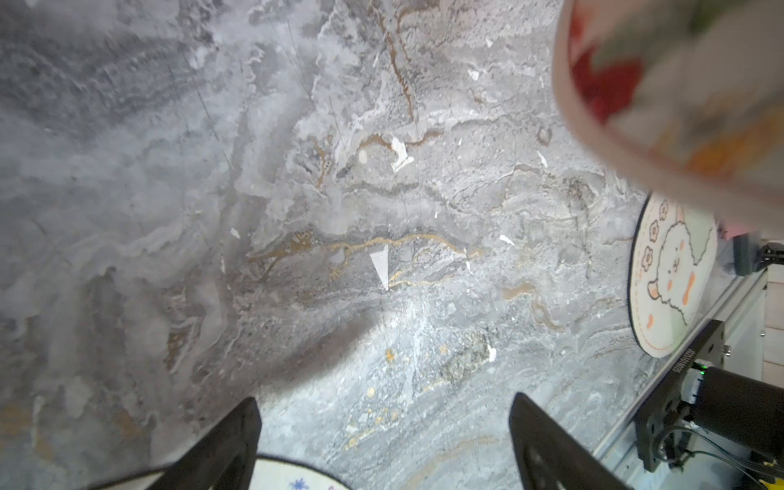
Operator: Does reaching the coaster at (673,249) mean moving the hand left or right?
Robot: Right.
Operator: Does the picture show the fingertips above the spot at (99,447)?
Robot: Yes.
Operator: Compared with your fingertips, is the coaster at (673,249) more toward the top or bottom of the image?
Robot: Top.
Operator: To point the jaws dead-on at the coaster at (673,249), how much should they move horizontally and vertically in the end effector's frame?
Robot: 11.1in to the right; 1.2in down.
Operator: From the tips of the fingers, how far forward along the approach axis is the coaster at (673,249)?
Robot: 6.9in.
